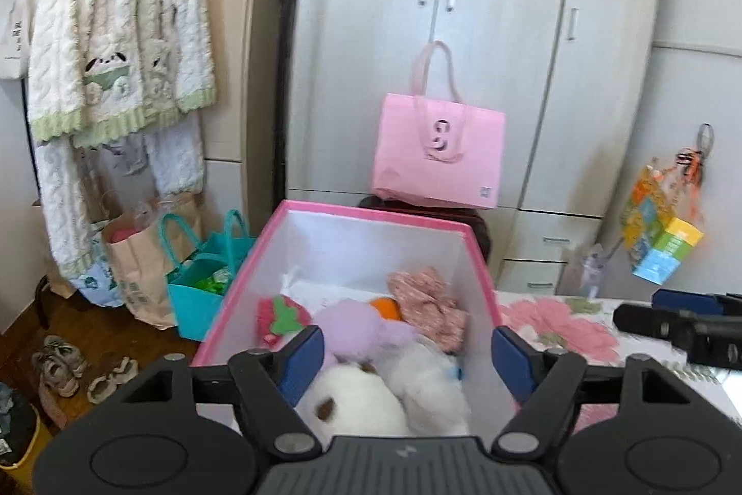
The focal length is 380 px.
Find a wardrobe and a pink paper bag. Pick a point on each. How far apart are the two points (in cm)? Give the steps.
Wardrobe: at (546, 16), depth ~ 85.8 cm
Pink paper bag: at (438, 155), depth ~ 91.8 cm
Offset across the image ~ 50.6 cm
Depth offset = 91.8 - 85.8 = 6.0 cm
Straight-line distance = sqrt(offset across the image**2 + depth offset**2) = sqrt(50.6**2 + 6.0**2) = 51.0 cm
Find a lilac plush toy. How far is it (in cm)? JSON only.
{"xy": [358, 335], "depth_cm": 30.5}
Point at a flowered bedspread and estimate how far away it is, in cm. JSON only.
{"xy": [579, 325], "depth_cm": 46.0}
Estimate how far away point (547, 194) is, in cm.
114.0
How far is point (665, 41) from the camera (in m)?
0.866
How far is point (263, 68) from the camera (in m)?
1.055
